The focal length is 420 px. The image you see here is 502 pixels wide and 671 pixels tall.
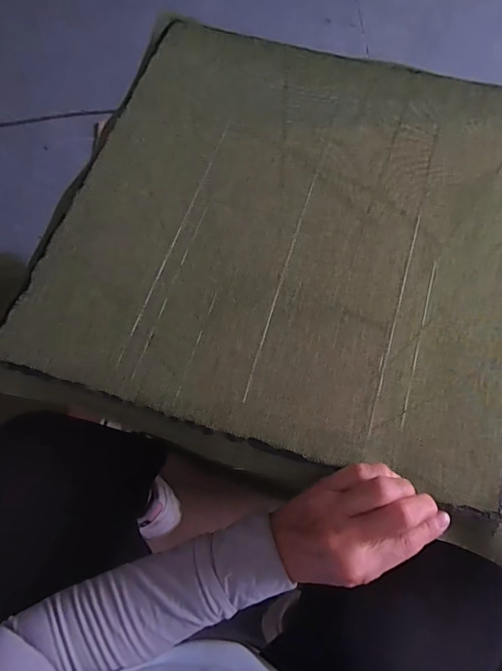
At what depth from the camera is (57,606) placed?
31.8 centimetres

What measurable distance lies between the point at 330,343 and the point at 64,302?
218mm

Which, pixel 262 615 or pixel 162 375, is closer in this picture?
pixel 162 375

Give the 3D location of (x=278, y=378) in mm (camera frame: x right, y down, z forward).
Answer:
(22, 34, 319)

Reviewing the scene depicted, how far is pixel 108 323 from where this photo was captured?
337 millimetres

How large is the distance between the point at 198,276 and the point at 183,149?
0.134 meters

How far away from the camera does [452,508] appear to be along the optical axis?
28.6 cm

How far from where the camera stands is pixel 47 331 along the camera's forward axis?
1.087 ft

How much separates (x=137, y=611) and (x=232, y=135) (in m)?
0.415

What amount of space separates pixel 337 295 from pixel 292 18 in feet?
4.316

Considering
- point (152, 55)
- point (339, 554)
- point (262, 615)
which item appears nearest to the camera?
point (339, 554)

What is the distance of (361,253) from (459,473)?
0.616 ft

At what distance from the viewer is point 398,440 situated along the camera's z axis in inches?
11.94

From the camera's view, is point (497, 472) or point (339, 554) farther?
point (497, 472)

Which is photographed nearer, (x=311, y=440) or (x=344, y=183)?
(x=311, y=440)

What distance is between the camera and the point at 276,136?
402mm

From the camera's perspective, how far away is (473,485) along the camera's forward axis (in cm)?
28.9

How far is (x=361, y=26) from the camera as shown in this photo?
1.298m

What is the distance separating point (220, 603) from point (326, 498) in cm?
12.0

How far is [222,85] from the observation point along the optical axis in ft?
1.394

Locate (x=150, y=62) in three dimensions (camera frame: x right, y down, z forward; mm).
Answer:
(-103, -281, 444)

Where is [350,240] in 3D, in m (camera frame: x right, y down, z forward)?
(0.086, -0.081, 0.359)

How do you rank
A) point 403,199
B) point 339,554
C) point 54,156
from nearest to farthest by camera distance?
point 339,554 → point 403,199 → point 54,156
